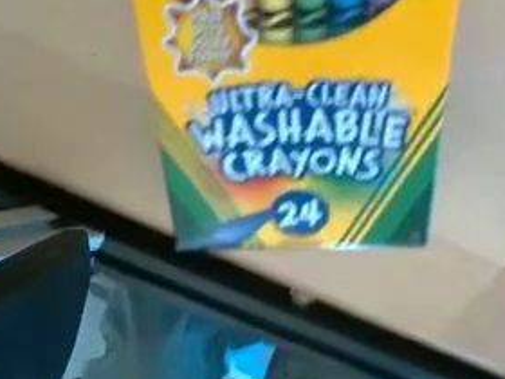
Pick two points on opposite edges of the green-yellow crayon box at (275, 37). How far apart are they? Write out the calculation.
True size ≈ 7.2 cm
Endpoints: (139, 37), (453, 37)
Size in the image = 453 - 139 = 314 px
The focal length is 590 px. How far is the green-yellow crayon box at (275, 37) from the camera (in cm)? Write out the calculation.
Distance from the camera = focal length * true size / size in the image = 590 * 7.2 / 314 = 13.5 cm
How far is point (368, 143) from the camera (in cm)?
14.9
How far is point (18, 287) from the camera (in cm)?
8.1
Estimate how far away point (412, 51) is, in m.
0.135
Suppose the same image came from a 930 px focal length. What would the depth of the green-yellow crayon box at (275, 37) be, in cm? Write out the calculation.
Distance from the camera = focal length * true size / size in the image = 930 * 7.2 / 314 = 21.3 cm
